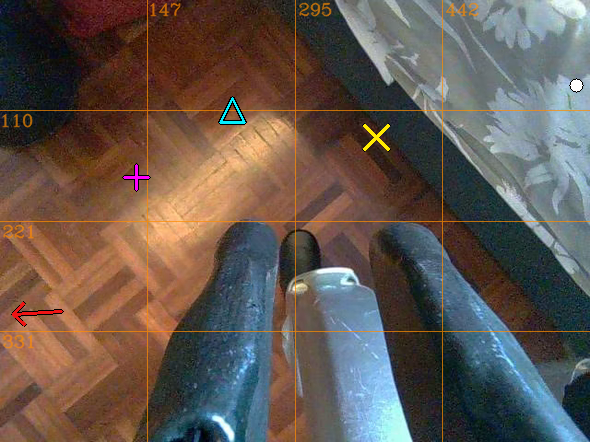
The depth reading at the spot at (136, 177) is 66.8 centimetres.
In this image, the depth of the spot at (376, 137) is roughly 67.6 centimetres.
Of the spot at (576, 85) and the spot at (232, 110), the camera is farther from the spot at (232, 110).
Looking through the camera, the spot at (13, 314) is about 64.9 centimetres away.
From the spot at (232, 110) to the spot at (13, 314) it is 53.0 centimetres.
